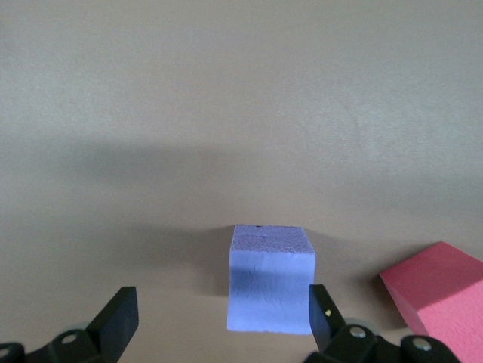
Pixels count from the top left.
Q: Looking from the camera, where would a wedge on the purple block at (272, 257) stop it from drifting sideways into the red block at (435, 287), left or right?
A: Right
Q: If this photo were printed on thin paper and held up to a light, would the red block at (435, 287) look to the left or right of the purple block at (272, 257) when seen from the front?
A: Right
